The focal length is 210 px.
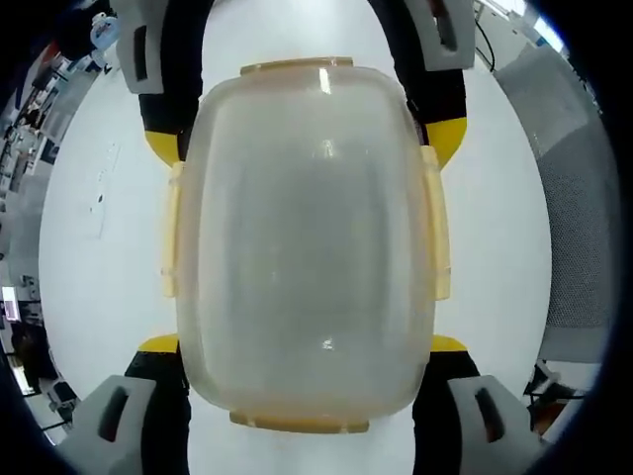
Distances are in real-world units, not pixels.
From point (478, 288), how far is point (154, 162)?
0.334m

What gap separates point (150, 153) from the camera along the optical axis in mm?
170

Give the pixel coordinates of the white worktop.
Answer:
(89, 267)

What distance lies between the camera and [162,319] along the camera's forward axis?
14.9 centimetres

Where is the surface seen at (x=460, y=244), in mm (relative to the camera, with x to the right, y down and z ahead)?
(119, 5, 137)

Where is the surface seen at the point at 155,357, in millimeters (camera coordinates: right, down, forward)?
(-68, 52, 62)

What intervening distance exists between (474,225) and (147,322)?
12.42 inches

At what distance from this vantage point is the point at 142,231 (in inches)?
6.28

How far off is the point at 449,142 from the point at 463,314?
13.4 centimetres

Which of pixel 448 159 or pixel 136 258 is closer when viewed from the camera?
pixel 448 159

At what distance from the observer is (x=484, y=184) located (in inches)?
5.51

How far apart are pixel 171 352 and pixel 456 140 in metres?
0.163

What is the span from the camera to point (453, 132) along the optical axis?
0.227 ft

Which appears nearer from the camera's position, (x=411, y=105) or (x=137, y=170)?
(x=411, y=105)

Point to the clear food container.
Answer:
[307, 237]

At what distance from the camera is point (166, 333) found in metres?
0.147

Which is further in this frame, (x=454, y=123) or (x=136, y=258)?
(x=136, y=258)

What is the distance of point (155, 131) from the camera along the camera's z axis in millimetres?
72

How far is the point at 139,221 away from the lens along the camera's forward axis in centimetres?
16.1
